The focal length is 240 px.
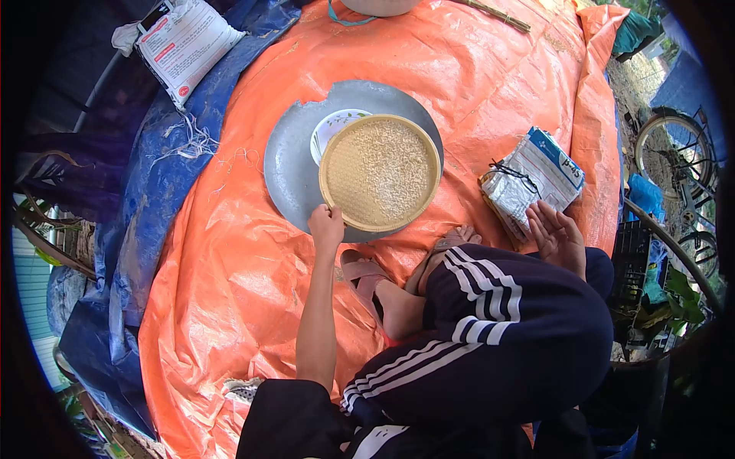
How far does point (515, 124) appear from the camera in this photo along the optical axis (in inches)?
25.69

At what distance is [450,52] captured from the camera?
667mm

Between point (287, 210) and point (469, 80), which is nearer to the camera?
point (287, 210)

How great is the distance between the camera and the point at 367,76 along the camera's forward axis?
0.651 metres

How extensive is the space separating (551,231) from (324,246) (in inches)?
16.17

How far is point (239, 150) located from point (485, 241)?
79.3cm

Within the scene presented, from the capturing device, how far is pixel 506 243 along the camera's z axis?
648 mm

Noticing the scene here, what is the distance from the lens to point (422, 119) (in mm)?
629

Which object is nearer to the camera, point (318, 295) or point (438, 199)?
point (318, 295)

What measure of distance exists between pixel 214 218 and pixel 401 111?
2.155ft

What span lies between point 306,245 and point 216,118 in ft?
1.901

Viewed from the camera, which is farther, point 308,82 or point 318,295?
point 308,82

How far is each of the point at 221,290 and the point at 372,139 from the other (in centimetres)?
61.9

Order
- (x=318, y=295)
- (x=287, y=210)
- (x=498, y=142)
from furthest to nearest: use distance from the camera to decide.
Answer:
(x=498, y=142) > (x=287, y=210) > (x=318, y=295)

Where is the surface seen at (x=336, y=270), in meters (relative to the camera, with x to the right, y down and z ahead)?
(-0.111, 0.138, 0.650)

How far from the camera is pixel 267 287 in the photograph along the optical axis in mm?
591

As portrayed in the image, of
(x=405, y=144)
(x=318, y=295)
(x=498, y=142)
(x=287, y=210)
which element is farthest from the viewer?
(x=498, y=142)

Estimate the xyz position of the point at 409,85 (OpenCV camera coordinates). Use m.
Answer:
(0.108, -0.439, 0.662)

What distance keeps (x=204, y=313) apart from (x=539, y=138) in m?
1.082

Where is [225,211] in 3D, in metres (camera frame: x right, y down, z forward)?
(-0.446, -0.029, 0.595)

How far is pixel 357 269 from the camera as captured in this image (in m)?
0.563

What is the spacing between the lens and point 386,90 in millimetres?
634

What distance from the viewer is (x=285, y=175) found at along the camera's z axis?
61.5 cm
